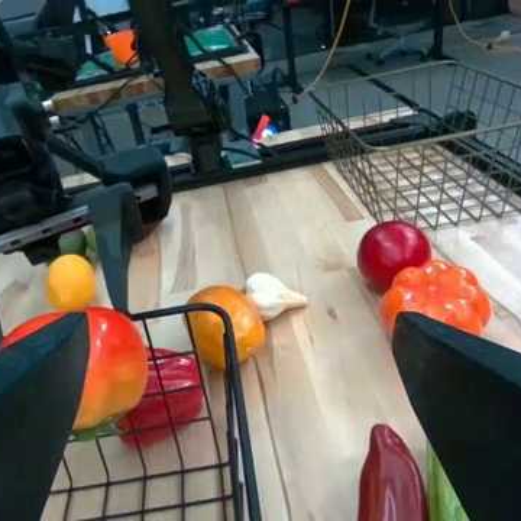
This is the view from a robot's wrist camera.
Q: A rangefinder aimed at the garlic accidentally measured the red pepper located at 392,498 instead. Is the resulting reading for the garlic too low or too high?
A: too low
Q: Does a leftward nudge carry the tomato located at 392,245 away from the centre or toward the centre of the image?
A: toward the centre
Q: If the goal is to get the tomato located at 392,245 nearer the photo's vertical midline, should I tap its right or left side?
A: right
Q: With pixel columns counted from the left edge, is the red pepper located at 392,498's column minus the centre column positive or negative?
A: positive
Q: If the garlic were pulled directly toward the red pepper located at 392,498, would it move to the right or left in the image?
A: right
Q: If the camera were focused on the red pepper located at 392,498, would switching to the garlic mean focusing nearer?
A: no
